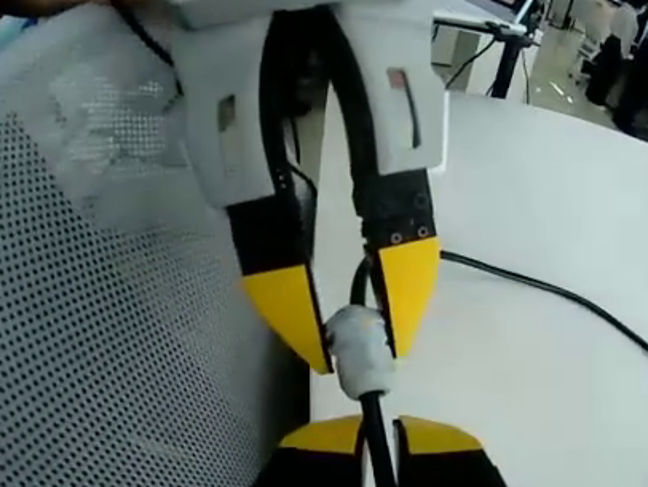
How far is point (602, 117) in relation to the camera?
2467 mm

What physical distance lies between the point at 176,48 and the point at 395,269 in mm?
101

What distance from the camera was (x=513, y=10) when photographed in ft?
1.199

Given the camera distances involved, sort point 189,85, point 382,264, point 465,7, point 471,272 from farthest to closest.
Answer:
1. point 465,7
2. point 471,272
3. point 382,264
4. point 189,85

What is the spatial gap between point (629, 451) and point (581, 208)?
0.285m

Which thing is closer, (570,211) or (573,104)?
(570,211)

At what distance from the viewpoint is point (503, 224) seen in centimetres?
29.5

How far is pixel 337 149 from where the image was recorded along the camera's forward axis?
1.213 feet

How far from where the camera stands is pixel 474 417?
0.591 ft

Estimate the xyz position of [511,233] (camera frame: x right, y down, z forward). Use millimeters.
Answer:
(177, -12, 286)

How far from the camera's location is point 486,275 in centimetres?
25.5

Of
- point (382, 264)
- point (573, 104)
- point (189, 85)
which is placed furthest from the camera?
point (573, 104)

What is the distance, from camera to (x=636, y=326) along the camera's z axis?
209mm

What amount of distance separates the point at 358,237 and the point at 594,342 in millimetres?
226

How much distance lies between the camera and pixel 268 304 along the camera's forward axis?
0.111 metres

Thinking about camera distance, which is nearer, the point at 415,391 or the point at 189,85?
the point at 189,85

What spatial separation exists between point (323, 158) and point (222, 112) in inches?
10.74

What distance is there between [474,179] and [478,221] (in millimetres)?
68

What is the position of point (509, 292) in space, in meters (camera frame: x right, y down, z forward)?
(0.150, 0.039, 0.243)

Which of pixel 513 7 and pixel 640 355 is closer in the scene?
pixel 640 355

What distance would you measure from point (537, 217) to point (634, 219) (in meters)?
0.189

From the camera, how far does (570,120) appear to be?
48.8 centimetres

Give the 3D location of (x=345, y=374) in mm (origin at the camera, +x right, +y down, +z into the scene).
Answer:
(6, 45, 111)
